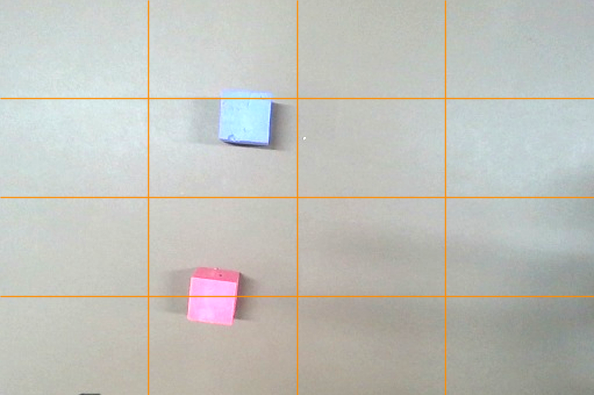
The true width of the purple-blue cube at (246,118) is 6.4 cm.
